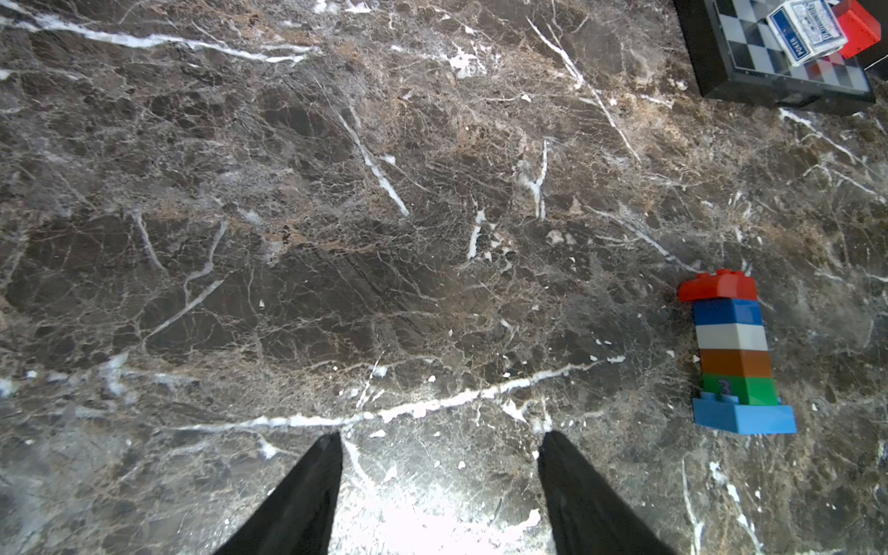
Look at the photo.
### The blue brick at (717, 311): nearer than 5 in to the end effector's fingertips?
no

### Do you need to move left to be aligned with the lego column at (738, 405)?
no

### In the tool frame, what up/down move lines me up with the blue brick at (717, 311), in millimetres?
Move 60 mm down.

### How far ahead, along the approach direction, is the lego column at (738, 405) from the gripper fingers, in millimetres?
101 mm along the approach axis.

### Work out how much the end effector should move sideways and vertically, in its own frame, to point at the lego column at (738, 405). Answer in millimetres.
Shift 226 mm right and 102 mm down.

